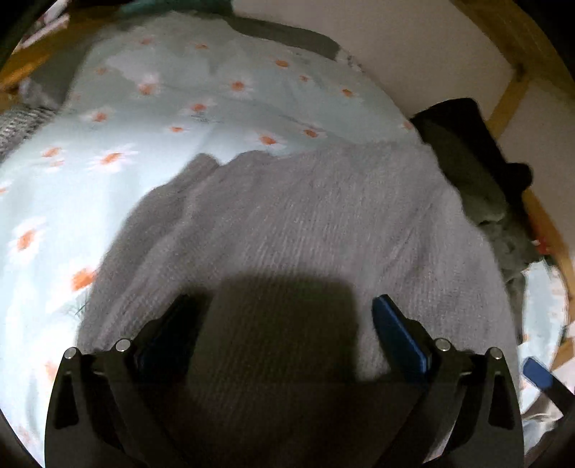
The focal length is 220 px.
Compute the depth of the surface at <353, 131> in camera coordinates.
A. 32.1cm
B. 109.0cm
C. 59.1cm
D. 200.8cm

A

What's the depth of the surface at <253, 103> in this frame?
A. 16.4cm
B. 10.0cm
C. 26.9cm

C

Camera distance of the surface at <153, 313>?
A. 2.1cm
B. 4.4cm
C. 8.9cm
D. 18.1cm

C

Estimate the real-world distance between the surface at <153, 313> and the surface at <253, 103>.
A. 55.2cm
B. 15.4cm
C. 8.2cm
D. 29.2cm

D

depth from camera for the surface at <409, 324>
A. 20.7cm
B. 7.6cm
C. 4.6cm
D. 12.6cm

B

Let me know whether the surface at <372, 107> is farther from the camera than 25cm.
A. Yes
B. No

A

